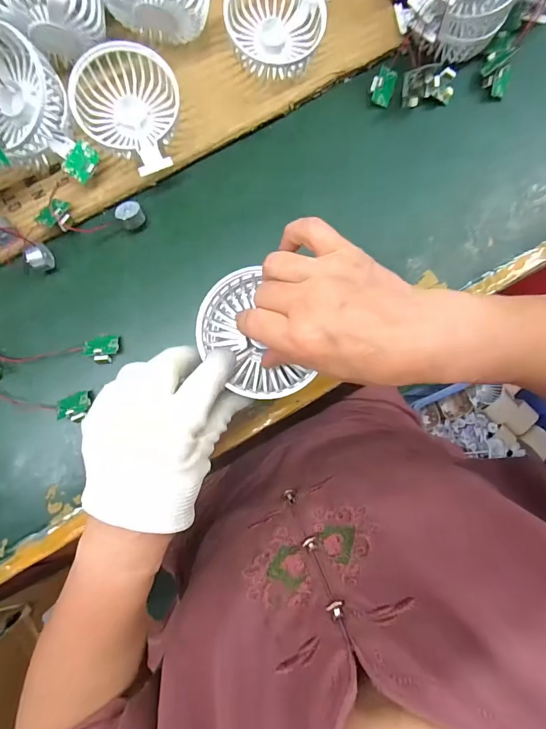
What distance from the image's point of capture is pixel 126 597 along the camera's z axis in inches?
8.75

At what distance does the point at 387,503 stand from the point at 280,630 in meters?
0.100

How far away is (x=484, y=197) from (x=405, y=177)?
0.082 metres

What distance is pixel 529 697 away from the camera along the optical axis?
146 mm

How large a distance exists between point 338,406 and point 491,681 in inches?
12.47

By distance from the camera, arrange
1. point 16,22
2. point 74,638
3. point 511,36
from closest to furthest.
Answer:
1. point 74,638
2. point 16,22
3. point 511,36

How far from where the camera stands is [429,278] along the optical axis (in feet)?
1.187

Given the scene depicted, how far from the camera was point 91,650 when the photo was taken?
0.758ft

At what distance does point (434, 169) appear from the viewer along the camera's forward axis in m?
0.370

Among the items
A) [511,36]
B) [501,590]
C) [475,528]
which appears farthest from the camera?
[511,36]

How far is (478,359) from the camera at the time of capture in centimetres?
20.4

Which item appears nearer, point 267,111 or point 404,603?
point 404,603

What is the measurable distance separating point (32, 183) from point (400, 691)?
0.450 m

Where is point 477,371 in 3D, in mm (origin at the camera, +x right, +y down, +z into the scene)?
(112, 4, 204)

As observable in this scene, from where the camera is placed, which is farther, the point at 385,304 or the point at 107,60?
the point at 107,60

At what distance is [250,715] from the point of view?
182 millimetres

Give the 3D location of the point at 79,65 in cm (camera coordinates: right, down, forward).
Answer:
(-16.1, -24.9, 31.1)

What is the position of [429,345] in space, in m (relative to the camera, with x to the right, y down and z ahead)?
(0.082, -0.010, 0.195)

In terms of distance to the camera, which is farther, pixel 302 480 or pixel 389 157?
pixel 389 157

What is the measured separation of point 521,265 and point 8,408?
1.642ft

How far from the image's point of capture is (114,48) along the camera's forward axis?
315 mm

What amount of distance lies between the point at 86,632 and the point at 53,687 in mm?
54

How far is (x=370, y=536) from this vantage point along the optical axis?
237 mm
